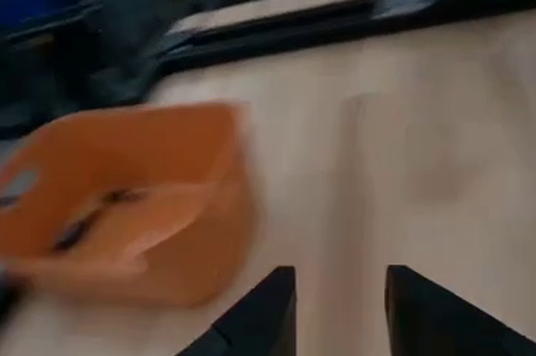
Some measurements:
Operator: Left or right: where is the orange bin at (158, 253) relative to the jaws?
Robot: left
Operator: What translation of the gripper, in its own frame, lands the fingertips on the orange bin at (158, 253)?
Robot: Left: 87mm, down: 63mm, forward: 148mm
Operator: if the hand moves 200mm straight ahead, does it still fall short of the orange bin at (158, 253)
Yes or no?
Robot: No
